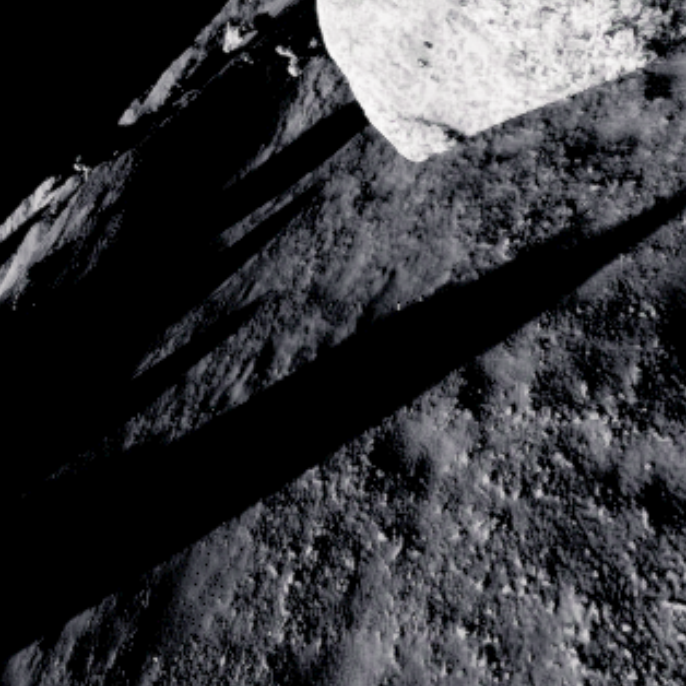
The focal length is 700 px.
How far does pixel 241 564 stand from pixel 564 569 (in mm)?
3583

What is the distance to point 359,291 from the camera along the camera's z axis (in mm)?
9155

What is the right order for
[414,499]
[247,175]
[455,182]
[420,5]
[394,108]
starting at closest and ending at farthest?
[414,499] → [420,5] → [455,182] → [394,108] → [247,175]

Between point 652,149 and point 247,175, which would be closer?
point 652,149

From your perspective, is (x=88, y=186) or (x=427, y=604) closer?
(x=427, y=604)

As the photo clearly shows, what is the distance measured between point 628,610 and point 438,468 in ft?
7.26

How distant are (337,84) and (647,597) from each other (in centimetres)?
1603

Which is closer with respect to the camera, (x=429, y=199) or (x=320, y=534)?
(x=320, y=534)

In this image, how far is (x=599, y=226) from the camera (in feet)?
21.4

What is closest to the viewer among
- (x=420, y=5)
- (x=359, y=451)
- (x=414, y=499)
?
(x=414, y=499)

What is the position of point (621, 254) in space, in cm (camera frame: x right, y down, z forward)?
(249, -78, 604)

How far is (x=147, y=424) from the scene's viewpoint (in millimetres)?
10862

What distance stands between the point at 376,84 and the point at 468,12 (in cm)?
173

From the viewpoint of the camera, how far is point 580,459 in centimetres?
485

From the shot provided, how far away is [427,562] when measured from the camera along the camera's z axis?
5.23 metres

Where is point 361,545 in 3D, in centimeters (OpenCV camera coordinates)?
(18, 174, 589)

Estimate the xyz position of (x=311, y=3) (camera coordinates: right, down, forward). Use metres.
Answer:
(-0.92, -11.67, 25.33)

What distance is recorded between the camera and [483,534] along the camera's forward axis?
16.5 feet

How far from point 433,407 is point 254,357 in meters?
4.10

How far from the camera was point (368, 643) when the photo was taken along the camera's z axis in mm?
5113

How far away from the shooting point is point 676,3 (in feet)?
24.3

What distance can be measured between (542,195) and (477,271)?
115 cm

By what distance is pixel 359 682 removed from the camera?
16.2 feet
